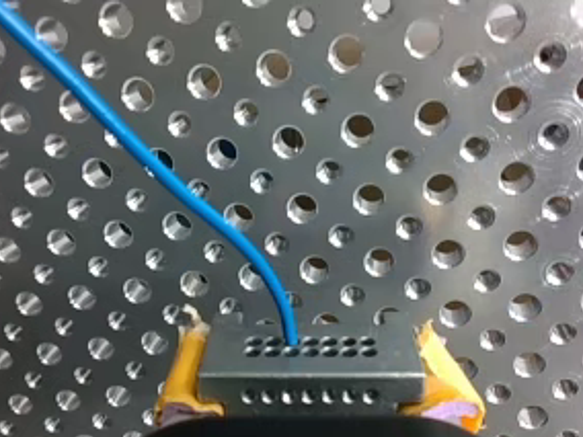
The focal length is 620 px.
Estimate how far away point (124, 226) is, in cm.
20.0
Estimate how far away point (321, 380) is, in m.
0.113
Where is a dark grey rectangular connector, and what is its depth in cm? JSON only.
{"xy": [354, 372], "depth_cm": 11.3}
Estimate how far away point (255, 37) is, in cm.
16.6
